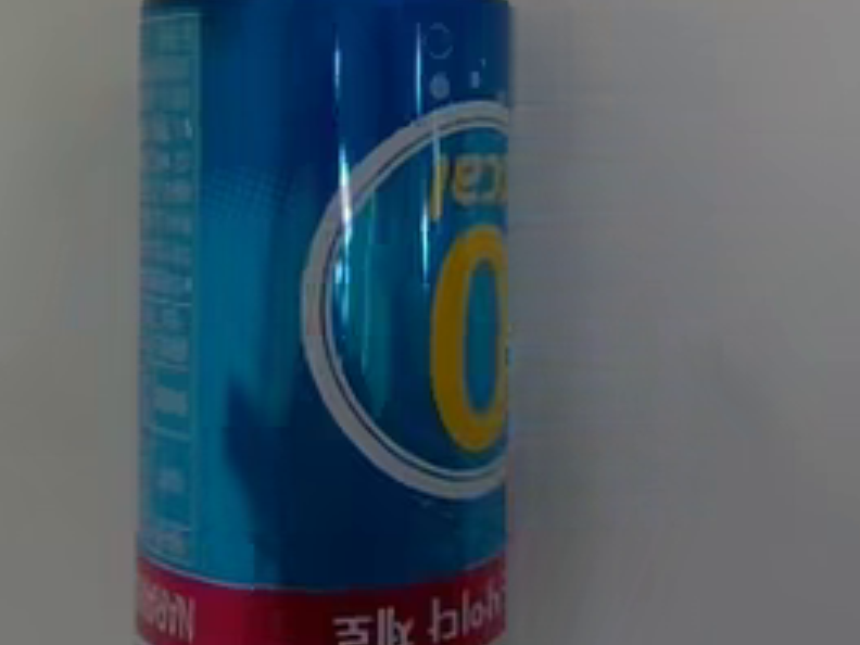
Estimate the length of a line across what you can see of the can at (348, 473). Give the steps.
Physical span ~ 4.9 cm
Edge pixels: (138, 473), (506, 473)
Span in the image = 506 - 138 = 368 px
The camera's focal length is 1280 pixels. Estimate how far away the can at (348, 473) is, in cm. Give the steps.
Depth = focal length * physical span / span in the image = 1280 * 4.9 / 368 = 17.0 cm
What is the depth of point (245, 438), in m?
0.16
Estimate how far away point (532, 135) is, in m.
0.20
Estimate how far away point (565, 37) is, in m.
0.20
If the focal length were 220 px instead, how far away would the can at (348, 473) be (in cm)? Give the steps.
Depth = focal length * physical span / span in the image = 220 * 4.9 / 368 = 2.9 cm
